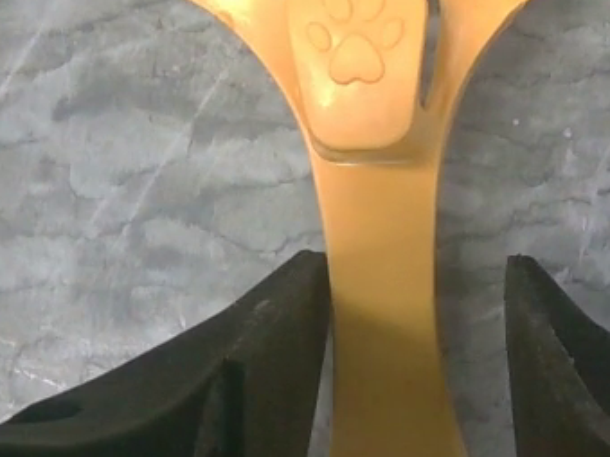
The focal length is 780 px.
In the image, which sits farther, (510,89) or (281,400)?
(510,89)

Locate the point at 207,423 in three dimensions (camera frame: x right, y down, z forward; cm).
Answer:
(-0.9, 1.9, 7.9)

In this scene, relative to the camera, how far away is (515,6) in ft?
0.391

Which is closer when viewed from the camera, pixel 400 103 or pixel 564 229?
pixel 400 103

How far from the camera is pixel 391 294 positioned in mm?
131

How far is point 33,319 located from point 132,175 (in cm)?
3.5

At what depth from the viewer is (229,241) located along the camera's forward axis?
160 mm

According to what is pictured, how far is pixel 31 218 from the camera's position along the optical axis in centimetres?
16.6

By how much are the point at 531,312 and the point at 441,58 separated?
0.139 feet

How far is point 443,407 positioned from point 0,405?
90 millimetres

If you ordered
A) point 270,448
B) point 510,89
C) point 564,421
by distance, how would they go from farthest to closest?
point 510,89, point 270,448, point 564,421

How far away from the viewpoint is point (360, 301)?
0.132 meters

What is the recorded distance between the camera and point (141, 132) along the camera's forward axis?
0.161m

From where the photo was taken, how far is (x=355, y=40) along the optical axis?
0.107 m

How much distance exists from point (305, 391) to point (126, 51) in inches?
3.09

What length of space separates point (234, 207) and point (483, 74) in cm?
5.6

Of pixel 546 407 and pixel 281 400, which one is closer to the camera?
pixel 546 407

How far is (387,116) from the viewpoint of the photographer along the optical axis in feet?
0.355

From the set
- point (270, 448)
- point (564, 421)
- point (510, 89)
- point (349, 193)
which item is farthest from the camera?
point (510, 89)

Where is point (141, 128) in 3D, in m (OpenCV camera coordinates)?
(-0.031, -0.020, 0.161)

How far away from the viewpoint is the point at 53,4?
162 millimetres

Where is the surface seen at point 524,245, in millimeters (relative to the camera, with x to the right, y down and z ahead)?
(43, 3, 150)

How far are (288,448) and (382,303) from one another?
3.0 centimetres
